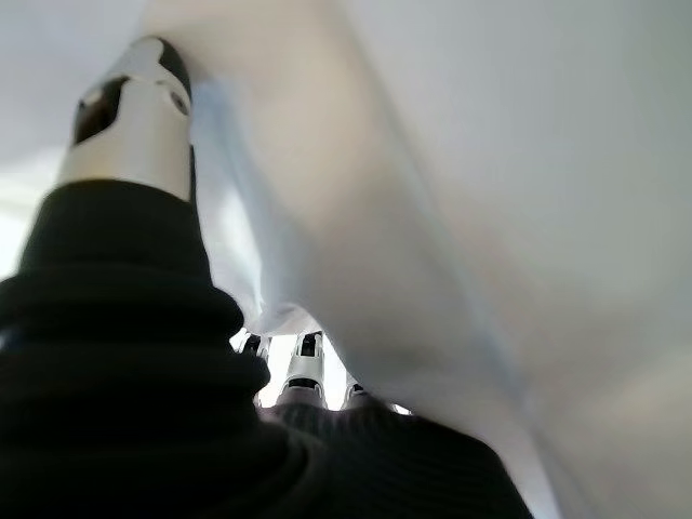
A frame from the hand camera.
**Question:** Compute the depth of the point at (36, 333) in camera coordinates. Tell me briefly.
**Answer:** The camera sees the point at (36, 333) at a depth of 4.3cm.

